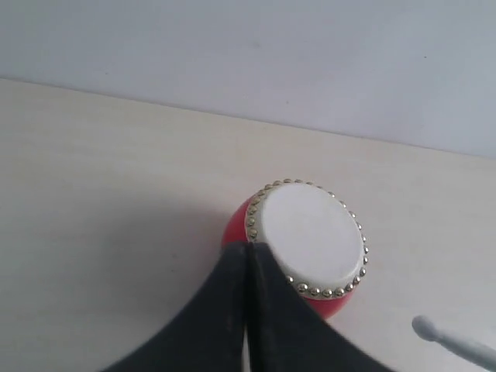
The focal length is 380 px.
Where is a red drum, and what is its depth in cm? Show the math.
Location: (315, 240)
Endpoints: (249, 198), (361, 279)
Apparent span = √((361 - 249)² + (279 - 198)²) = 138 px
True span ≈ 12.7 cm
Depth = focal length × true span / apparent span = 380 × 12.7 / 138 = 35.0 cm
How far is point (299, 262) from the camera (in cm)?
33.2
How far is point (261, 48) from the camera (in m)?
0.50
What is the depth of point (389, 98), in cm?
60.2
